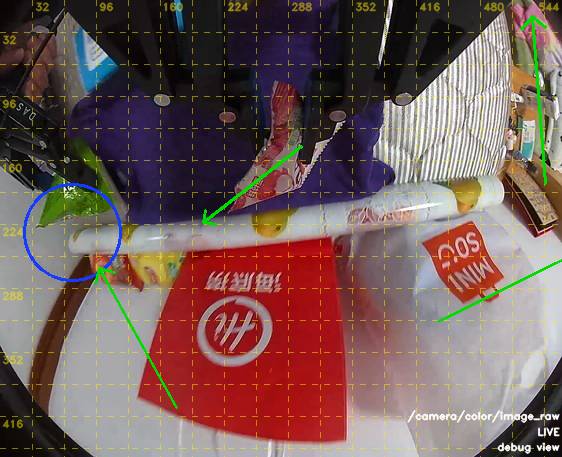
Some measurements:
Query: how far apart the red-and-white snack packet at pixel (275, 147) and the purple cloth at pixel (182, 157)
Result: 194 mm
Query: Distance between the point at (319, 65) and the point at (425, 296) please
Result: 238 mm
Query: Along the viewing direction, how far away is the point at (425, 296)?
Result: 158 mm
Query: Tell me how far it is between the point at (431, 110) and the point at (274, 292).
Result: 278 mm
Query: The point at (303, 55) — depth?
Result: 162 mm
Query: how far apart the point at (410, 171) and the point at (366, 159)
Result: 93 mm
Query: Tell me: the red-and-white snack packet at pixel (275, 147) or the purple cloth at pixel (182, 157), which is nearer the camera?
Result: the red-and-white snack packet
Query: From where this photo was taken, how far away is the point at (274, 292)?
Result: 234 mm
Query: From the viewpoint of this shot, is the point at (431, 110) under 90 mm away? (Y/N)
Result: N
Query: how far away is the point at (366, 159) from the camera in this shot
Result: 191 mm
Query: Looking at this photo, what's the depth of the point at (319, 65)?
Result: 167 mm
